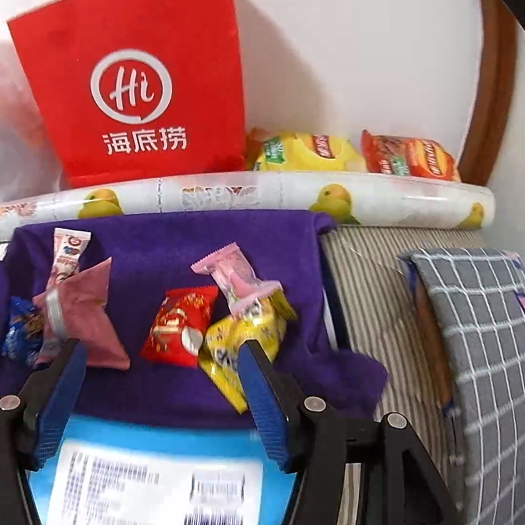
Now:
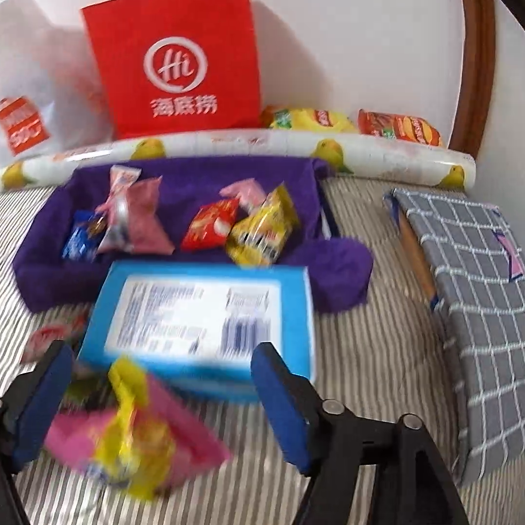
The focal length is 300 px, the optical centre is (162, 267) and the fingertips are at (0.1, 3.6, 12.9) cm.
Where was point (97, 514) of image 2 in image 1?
out of view
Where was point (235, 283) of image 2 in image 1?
[201, 463]
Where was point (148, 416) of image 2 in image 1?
out of view
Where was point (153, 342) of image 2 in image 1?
out of view
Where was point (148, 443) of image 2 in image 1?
out of view
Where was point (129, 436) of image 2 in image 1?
out of view
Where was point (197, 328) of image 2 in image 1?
out of view
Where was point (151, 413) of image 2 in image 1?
out of view
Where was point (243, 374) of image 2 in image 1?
out of view
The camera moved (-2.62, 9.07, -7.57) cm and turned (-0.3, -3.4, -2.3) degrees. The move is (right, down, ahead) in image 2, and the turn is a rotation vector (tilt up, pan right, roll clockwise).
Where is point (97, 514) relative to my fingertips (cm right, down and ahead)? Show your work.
Same point in image 1: out of view, so can't triangulate
Estimated depth ≈ 15.8 cm
Right of the camera ≈ -4.7 cm
Down from the camera ≈ 18.0 cm
From the fingertips = (right, down, depth) − fingertips = (-4.7, 18.0, 15.8) − (0.1, 3.6, 12.9) = (-4.8, 14.4, 2.9) cm
Would the fingertips close on that exact spot? no
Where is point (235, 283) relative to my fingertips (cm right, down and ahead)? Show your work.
Same point in image 1: (201, 463)
Lens distortion: too large to triangulate
Estimated depth ≈ 20.4 cm
Right of the camera ≈ 5.1 cm
Down from the camera ≈ 1.2 cm
From the fingertips = (right, down, depth) − fingertips = (5.1, 1.2, 20.4) − (0.1, 3.6, 12.9) = (5.0, -2.4, 7.5) cm
Would the fingertips close on that exact spot? no
